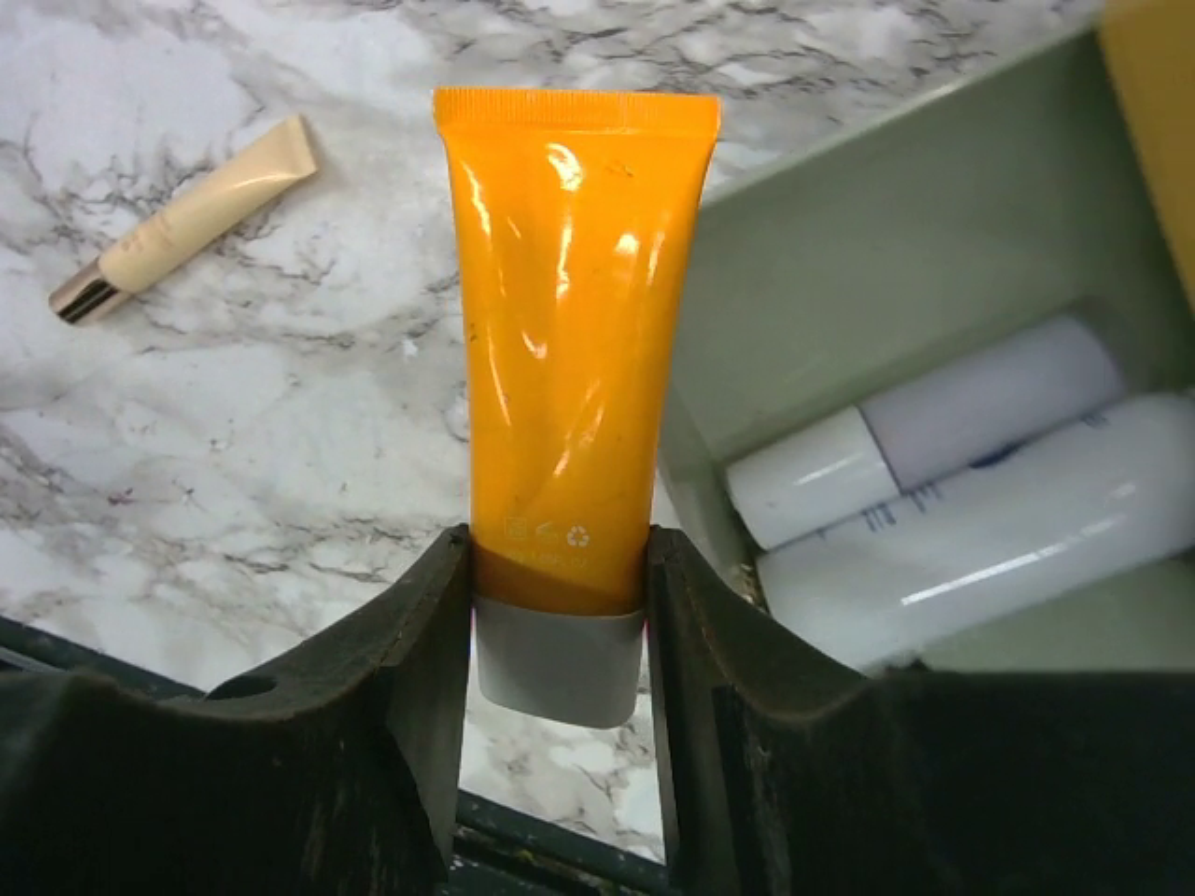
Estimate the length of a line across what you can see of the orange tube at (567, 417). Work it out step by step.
Real size ≈ 11.1 cm
Endpoints: (558, 720), (578, 91)
Apparent size = √((578 - 558)² + (720 - 91)²) = 629 px
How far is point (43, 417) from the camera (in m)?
0.320
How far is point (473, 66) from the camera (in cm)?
26.3
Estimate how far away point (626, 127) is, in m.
0.106
